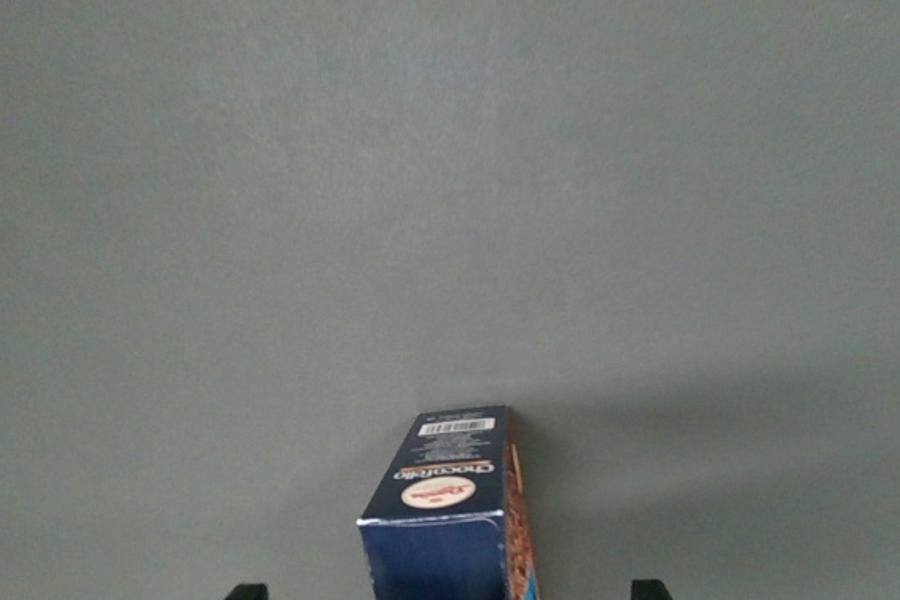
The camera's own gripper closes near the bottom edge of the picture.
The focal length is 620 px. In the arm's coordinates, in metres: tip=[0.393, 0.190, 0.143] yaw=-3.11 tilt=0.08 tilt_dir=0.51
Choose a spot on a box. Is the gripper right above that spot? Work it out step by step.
Box: pixel (456, 591)
Going straight down, the gripper lands at: (455, 542)
Gap right in the picture ≈ -0.001 m
Gap up in the picture ≈ -0.016 m
Picture right, in the arm's axes = (cos(yaw), sin(yaw)) = (cos(-3.11), sin(-3.11)) = (-1.000, -0.032)
Picture up, in the arm's axes = (-sin(yaw), cos(yaw)) = (0.032, -1.000)
Move = gap right × picture right + gap up × picture up = -0.001 × (-1.000, -0.032) + (-0.016) × (0.032, -1.000) = (0.000, 0.016) m
Target = tip + move = (0.393, 0.190) + (0.000, 0.016) = (0.393, 0.206) m
Distance to move = √(0.000² + 0.016²) = 0.016 m
Lined up (within 0.02 m)? 0.016 < 0.02, so yes
